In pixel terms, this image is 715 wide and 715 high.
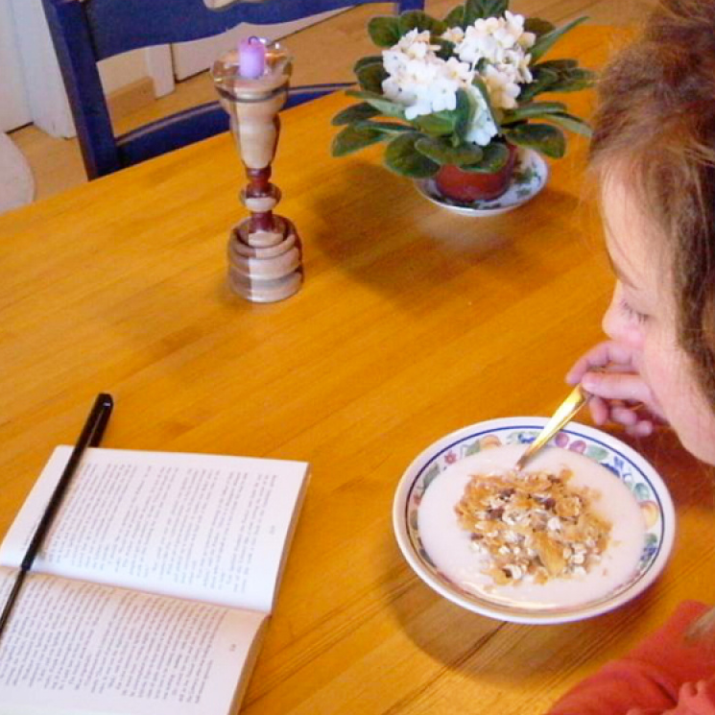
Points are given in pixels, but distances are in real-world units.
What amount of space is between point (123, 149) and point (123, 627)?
2.59ft

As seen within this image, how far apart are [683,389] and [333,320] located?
0.47 m

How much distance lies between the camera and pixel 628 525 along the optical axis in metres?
0.98

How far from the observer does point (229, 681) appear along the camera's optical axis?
83 cm

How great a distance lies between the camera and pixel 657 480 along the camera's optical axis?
99cm

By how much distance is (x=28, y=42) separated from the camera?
8.99ft

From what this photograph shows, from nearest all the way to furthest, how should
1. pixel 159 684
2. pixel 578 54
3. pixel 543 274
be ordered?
pixel 159 684 < pixel 543 274 < pixel 578 54

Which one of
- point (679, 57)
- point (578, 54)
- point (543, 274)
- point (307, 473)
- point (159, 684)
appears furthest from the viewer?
point (578, 54)

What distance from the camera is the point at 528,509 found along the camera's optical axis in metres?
0.98

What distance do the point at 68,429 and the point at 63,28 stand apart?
0.55 meters

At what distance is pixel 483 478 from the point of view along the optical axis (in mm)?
1011

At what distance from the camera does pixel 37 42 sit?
8.91 feet

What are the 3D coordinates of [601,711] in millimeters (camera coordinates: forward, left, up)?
(807, -165, -240)

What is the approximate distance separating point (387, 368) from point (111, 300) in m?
0.30

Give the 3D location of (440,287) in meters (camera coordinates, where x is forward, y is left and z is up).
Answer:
(1.22, -0.08, 0.07)

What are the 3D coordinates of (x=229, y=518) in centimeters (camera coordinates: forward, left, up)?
(97, 10, -13)

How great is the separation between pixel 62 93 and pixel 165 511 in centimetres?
198

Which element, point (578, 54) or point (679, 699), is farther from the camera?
point (578, 54)

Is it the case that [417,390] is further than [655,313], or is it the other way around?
[417,390]

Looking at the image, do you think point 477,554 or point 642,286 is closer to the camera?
point 642,286

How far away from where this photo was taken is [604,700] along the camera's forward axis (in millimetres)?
815

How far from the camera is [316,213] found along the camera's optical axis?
1.32m

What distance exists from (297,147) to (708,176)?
0.82 m
